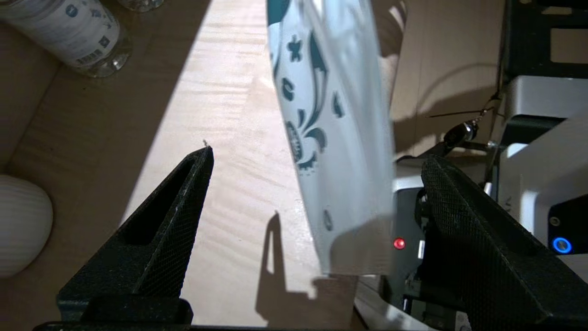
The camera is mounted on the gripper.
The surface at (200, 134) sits 0.28 m from the camera.
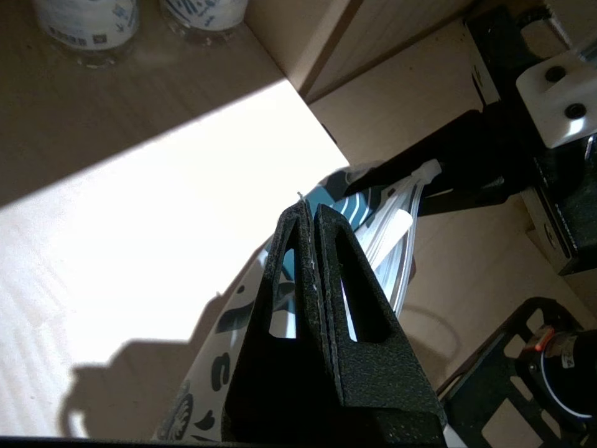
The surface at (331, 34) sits 0.30 m from the camera.
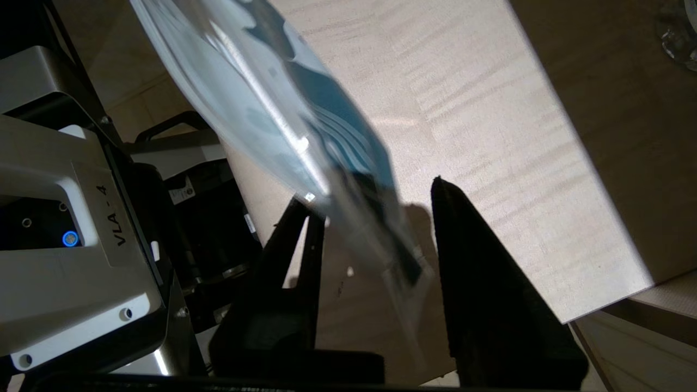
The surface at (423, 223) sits 0.21 m from the camera.
